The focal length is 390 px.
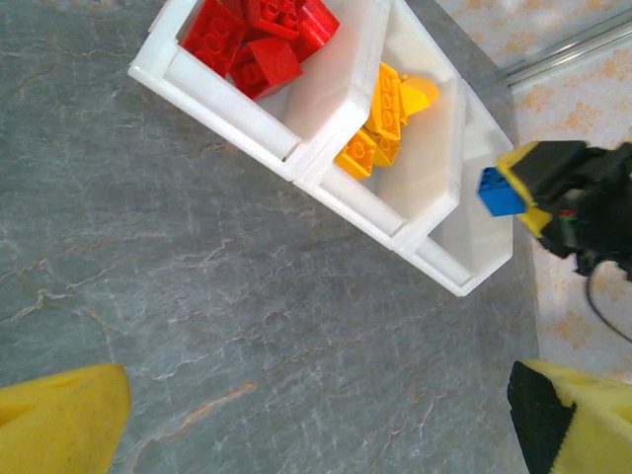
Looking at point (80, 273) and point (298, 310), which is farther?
point (298, 310)

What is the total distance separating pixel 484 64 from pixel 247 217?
58.3cm

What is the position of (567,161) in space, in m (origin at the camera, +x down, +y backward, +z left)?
(-0.061, -0.305, -0.203)

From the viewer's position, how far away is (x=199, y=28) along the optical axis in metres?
0.251

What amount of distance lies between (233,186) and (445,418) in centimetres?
32.1

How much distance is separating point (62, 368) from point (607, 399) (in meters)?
0.215

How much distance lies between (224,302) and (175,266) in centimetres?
4.1

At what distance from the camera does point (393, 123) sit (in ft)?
1.135

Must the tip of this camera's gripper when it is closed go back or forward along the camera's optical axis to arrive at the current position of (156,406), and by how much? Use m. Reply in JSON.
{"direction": "forward", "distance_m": 0.121}

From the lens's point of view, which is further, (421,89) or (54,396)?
(421,89)

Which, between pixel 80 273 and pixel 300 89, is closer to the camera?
pixel 80 273

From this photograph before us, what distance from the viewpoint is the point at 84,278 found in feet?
0.661

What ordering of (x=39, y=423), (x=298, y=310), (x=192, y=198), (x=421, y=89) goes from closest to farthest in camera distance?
(x=39, y=423)
(x=192, y=198)
(x=298, y=310)
(x=421, y=89)

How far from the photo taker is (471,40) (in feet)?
2.096

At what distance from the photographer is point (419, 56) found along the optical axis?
35.6cm

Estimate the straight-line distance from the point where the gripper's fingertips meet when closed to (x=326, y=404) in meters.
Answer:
0.223

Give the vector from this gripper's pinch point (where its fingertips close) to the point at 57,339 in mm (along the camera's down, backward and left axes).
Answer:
(15, -96, 126)

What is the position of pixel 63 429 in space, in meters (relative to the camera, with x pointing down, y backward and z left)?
(0.036, -0.073, 0.047)

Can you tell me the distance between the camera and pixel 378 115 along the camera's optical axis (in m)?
0.327

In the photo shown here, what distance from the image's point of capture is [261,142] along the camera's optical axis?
0.825ft

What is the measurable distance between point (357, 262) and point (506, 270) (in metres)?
0.328

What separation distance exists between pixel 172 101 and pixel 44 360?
0.496ft

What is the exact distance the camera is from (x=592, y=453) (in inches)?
2.63

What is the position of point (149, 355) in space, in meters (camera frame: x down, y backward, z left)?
(0.066, -0.217, 0.091)

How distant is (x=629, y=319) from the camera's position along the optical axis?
566 mm

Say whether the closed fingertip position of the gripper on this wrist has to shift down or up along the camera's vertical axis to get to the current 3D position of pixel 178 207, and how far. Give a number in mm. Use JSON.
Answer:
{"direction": "up", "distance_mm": 54}

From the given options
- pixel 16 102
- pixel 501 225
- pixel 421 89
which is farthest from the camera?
pixel 501 225
